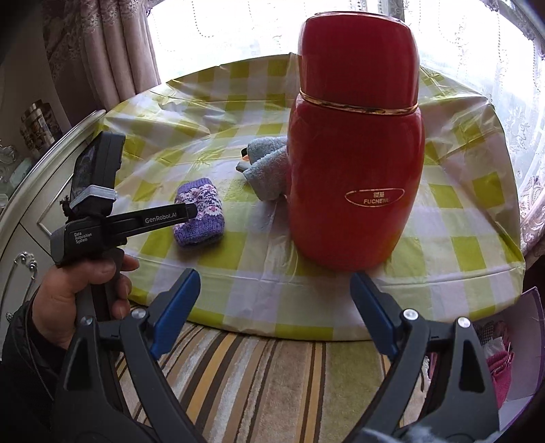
The point at <410, 169> is at a depth of one hundred twenty-five millimetres.
The distance between the lens and the red thermos seen at <354, 164> is one hundred twenty-six millimetres.
The 3D distance between the red thermos seen at <354, 164> and the point at <410, 169> comes to forty-five millimetres.
From where the picture was taken, the point at <297, 306> is about one hundred ninety-six millimetres away.
The distance from the camera to the point at <416, 218> is two hundred forty-four millimetres.
The point at <282, 244> appears at a camera distance of two hundred fifty millimetres.
